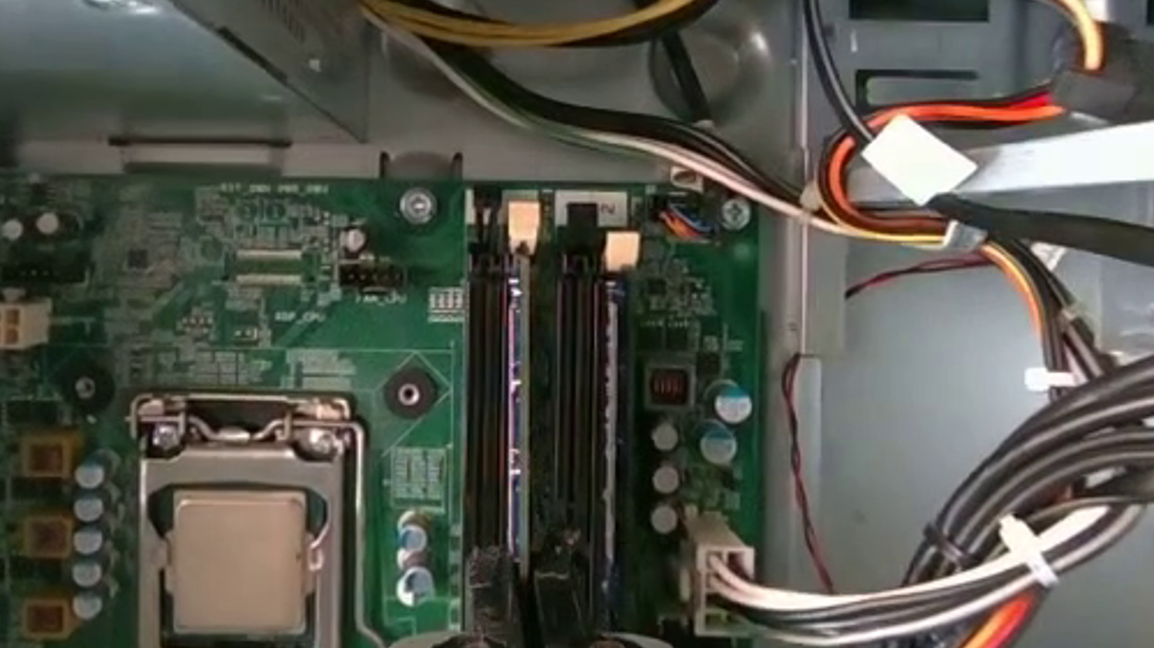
[request] Could you estimate how far the green motherboard @ column 264, row 290 is from the camera?
(a) 211 millimeters (b) 410 millimeters
[reply] (a) 211 millimeters
[request] From the camera, how far is the processor socket @ column 246, row 556?
(a) 96 millimeters (b) 45 millimeters (c) 205 millimeters
[reply] (c) 205 millimeters
[request] Give me the width of the processor socket @ column 246, row 556, please.
(a) 32 millimeters (b) 17 millimeters
[reply] (a) 32 millimeters
